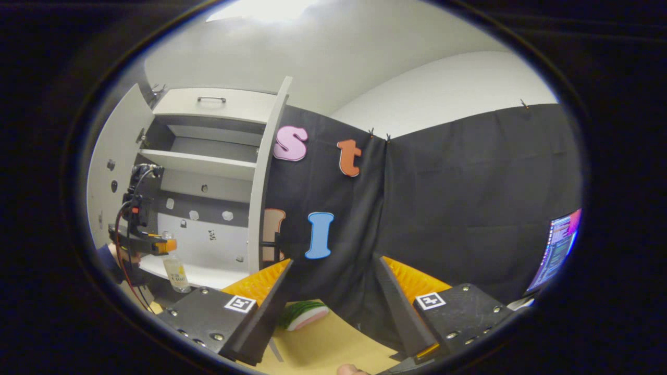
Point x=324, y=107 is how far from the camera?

Approx. 237.5 centimeters

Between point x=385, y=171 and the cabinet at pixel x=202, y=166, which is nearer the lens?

The cabinet at pixel x=202, y=166

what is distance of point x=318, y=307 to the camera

Approx. 47.9 centimeters

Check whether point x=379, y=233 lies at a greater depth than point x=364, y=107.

No

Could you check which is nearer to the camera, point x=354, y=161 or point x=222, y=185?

Point x=222, y=185

